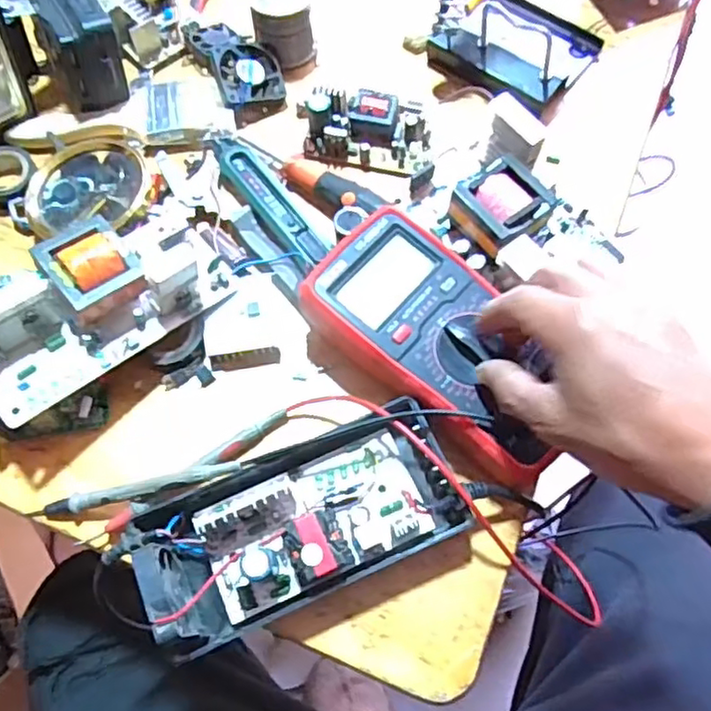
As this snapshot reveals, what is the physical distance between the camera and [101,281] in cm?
38.5

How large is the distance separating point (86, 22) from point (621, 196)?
0.404m

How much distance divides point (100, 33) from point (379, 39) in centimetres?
22.1

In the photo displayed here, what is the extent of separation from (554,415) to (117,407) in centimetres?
27.6

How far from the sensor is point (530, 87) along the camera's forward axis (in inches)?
19.49

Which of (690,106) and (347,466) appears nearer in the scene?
(347,466)

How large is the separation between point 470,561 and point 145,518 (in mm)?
191

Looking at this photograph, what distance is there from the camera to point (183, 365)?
0.428 meters

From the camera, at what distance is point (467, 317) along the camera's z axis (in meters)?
0.393

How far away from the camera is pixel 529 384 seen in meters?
0.331

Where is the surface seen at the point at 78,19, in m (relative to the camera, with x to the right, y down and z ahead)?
(-0.196, -0.238, 0.459)

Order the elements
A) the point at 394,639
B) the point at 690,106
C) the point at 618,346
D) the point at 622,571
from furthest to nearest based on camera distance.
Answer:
the point at 690,106, the point at 622,571, the point at 394,639, the point at 618,346

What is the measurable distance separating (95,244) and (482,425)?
256 millimetres

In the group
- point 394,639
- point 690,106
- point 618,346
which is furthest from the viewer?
point 690,106

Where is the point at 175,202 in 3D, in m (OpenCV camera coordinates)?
(-0.130, -0.110, 0.468)

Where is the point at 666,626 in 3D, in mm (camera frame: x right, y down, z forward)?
(244, 213, 509)

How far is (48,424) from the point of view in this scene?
0.410 metres

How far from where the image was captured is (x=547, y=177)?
484 millimetres

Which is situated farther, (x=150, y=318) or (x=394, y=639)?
(x=150, y=318)

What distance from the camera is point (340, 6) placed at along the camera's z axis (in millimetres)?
564

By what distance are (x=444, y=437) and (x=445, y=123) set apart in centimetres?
24.6

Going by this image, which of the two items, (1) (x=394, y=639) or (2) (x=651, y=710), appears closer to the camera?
(1) (x=394, y=639)

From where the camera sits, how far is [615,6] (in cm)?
53.3
